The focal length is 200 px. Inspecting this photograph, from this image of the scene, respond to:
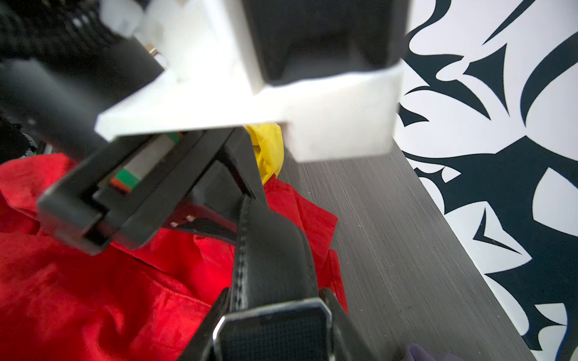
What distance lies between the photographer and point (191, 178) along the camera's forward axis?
0.08m

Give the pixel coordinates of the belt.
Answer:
(269, 259)

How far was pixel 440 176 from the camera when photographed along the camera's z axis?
0.47 meters

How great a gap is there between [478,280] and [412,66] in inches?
18.25

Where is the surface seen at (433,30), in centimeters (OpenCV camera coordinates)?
(34.7, -31.8, 45.5)

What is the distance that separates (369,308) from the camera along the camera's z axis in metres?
0.32

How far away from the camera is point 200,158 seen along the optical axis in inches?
3.46

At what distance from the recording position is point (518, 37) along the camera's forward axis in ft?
1.11

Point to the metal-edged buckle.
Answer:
(272, 336)

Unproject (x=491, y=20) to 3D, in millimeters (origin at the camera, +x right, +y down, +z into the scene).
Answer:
(385, -273, 367)

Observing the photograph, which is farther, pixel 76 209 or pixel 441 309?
pixel 441 309

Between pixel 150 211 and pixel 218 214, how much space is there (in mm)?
28

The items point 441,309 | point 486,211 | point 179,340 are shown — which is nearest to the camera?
point 179,340

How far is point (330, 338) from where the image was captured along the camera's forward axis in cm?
6.7

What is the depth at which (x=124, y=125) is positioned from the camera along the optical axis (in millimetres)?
64

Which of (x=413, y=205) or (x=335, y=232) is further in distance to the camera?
(x=413, y=205)

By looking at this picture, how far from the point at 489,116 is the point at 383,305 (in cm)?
38.7

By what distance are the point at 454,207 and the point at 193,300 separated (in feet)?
1.78

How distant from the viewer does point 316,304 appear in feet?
0.22
